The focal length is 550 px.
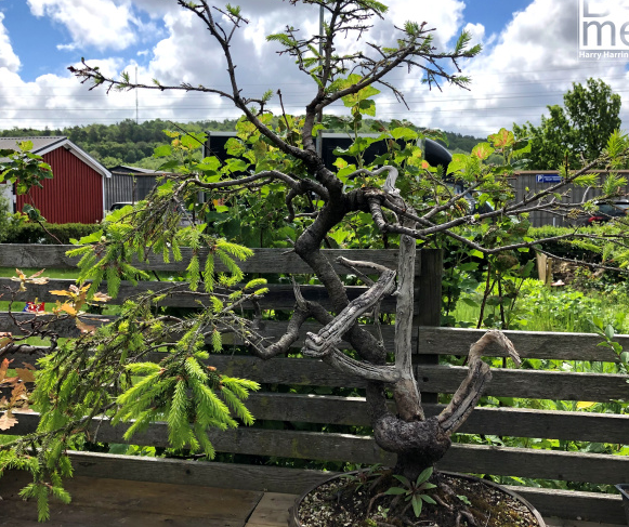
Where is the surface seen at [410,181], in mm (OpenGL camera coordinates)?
(417, 357, -2423)

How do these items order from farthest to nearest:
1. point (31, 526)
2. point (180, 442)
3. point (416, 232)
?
point (31, 526) > point (416, 232) > point (180, 442)

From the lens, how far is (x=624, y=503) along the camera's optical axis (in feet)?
6.88

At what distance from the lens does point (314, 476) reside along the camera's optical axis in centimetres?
243

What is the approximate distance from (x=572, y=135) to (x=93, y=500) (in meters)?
24.5

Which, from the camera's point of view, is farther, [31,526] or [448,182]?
[448,182]

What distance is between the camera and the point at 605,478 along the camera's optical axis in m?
2.26

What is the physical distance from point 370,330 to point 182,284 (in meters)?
0.85

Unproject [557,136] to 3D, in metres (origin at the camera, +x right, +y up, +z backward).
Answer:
(10.00, 5.22, -23.20)

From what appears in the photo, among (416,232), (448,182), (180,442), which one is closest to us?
(180,442)

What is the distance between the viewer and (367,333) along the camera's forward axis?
1.84m

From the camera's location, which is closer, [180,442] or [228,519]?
[180,442]

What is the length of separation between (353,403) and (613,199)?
1279 mm

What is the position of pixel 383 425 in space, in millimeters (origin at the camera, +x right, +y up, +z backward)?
(217, -510, -1738)

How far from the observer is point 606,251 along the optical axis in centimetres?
242

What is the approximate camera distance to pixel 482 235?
8.64 ft

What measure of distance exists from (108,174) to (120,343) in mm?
29349

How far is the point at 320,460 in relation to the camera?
250cm

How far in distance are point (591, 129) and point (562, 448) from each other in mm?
23480

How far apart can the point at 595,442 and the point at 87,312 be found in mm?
2459

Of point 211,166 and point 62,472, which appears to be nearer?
point 62,472

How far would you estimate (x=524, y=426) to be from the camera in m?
2.29

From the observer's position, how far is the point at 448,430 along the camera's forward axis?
172 cm
